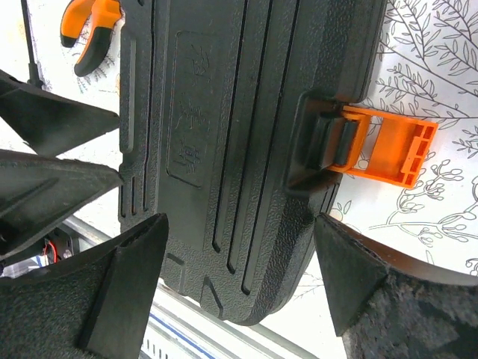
TCP approach distance the flipped-out orange latch seen at (404, 140) - 4 cm
side shift to align with the black tool case seen at (221, 76) - Left: 1 cm
lens-to-orange-handled pliers seen at (105, 11) distance - 25 cm
the flipped-out orange latch seen at (404, 140) side relative to gripper (left/right) - Right
tool tip to the black tool case seen at (221, 76) along axis - 5 cm
